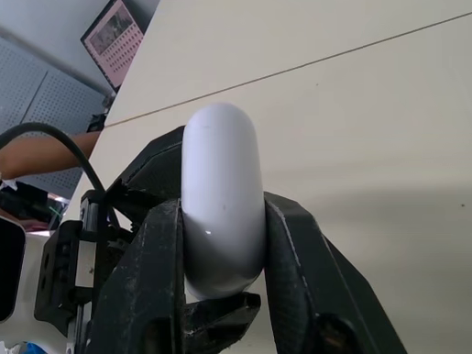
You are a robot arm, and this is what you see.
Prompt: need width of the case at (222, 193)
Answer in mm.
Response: Close to 19 mm.

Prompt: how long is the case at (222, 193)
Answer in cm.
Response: It measures roughly 5 cm.

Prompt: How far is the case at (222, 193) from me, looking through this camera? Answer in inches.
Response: Estimated at 3 in.

